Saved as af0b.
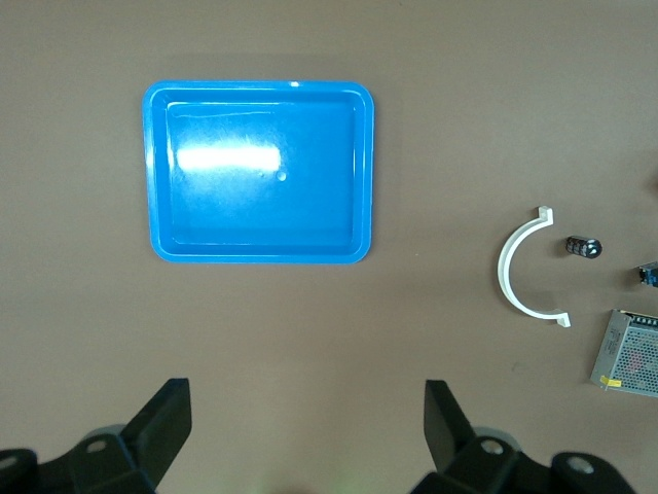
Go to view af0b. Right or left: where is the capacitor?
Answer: Right.
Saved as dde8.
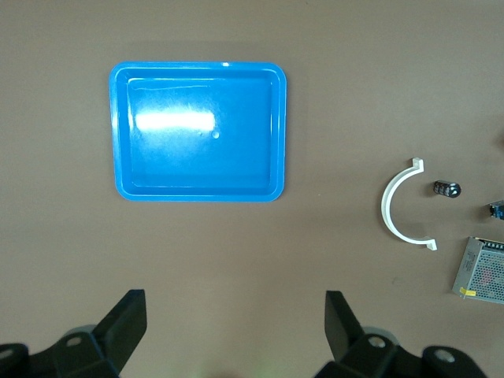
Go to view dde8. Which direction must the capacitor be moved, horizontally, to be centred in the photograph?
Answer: Left.
